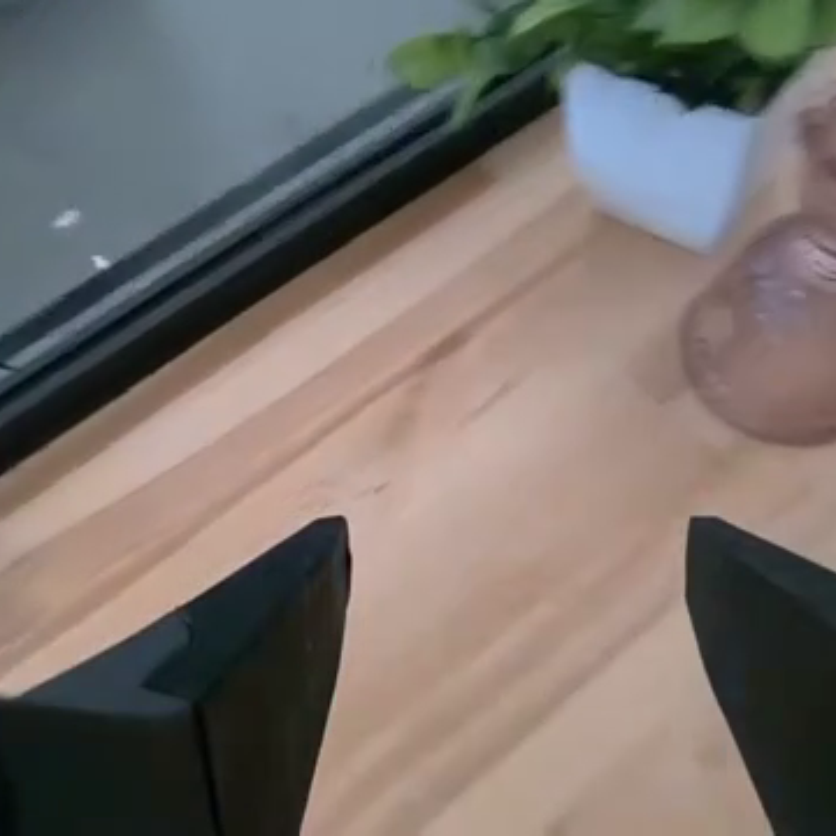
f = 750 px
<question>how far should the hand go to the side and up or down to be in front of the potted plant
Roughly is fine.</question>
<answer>Right 51 millimetres, up 76 millimetres.</answer>
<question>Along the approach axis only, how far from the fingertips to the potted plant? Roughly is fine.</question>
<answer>126 millimetres.</answer>
